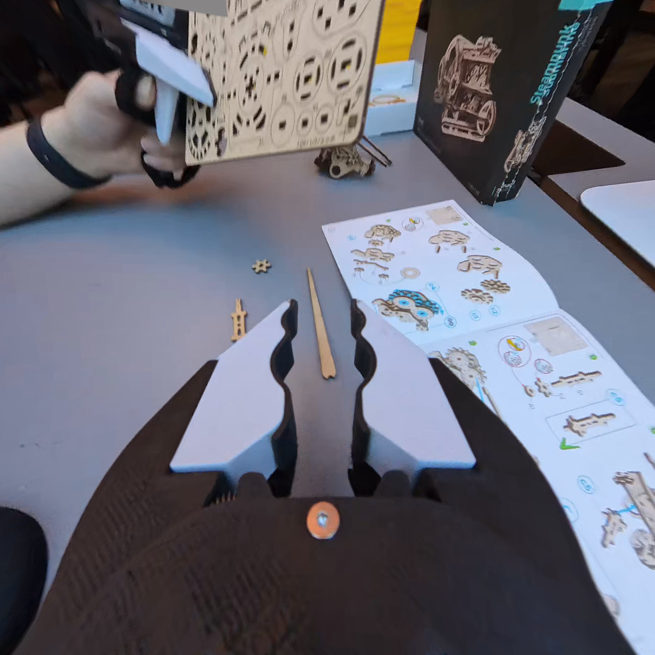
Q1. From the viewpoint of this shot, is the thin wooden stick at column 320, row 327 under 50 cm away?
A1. yes

